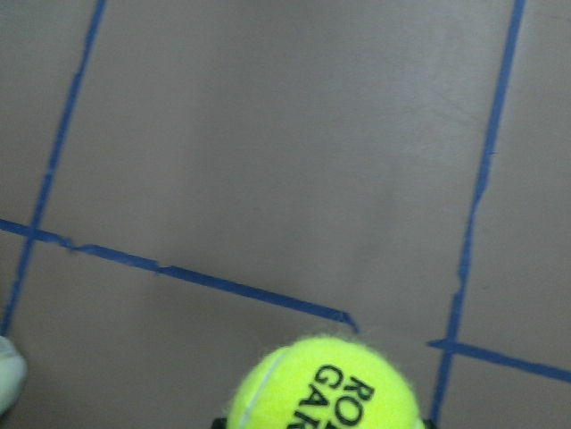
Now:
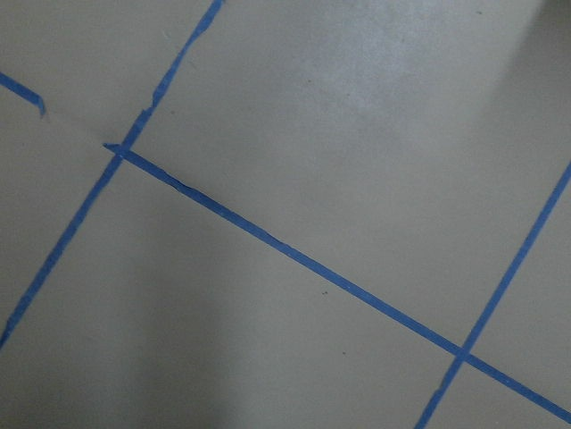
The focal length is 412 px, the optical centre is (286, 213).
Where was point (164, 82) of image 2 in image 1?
[465, 258]
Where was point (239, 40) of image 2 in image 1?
[525, 187]
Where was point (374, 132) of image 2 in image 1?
out of view
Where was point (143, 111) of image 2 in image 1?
[454, 295]
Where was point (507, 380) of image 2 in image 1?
out of view
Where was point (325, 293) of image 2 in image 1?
out of view
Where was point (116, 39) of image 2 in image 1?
[401, 230]
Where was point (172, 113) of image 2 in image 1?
[485, 287]
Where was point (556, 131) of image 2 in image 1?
out of view
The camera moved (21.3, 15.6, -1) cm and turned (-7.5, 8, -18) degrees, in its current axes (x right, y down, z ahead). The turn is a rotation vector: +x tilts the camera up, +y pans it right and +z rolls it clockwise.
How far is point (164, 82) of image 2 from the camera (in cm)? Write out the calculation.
Same point in image 1: (465, 258)
Lens distortion: small
Corrected for the turn = (465, 258) rotated by (7.5, -8, 18) degrees = (386, 245)
Shift in x = 386 - 164 = 222 px
Pixels from centre = 386 - 286 = 100 px
Depth = (focal length * move right - pixels from centre * move ahead) / shift = (412 * 21.3 - 100 * (-1)) / 222 = (8775.6 - (-100)) / 222 = 8875.6 / 222 = 40.0 cm
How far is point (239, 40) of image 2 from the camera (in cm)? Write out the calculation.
Same point in image 1: (525, 187)
Lens distortion: small
Corrected for the turn = (525, 187) rotated by (7.5, -8, 18) degrees = (460, 199)
Shift in x = 460 - 239 = 221 px
Pixels from centre = 460 - 286 = 174 px
Depth = (focal length * move right - pixels from centre * move ahead) / shift = (412 * 21.3 - 174 * (-1)) / 221 = (8775.6 - (-174)) / 221 = 8949.6 / 221 = 40.5 cm
